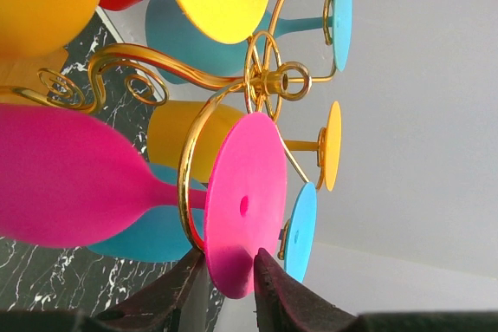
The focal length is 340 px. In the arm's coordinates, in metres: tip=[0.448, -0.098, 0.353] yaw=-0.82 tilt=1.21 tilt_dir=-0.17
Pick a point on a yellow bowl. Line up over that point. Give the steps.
Yellow bowl: at (3, 29)
Spot straight below the gripper: left of the image
Offset right in the image ≈ -0.022 m (as if seen from straight overhead; perspective puts the point's pixel right of the landing spot)
Offset up in the image ≈ 0.095 m
Image right, in the arm's axes = (cos(yaw), sin(yaw)) = (cos(-0.82), sin(-0.82)) = (0.682, -0.731)
Image up, in the arm's axes = (-sin(yaw), cos(yaw)) = (0.731, 0.682)
Move = offset right × image right + offset up × image up = -0.022 × (0.682, -0.731) + 0.095 × (0.731, 0.682) = (0.054, 0.081) m
New position = tip + move = (0.448, -0.098) + (0.054, 0.081) = (0.502, -0.017) m
Length of the move = √(0.054² + 0.081²) = 0.097 m
Lined up before moving (within 0.02 m)? 0.097 ≥ 0.02, so no
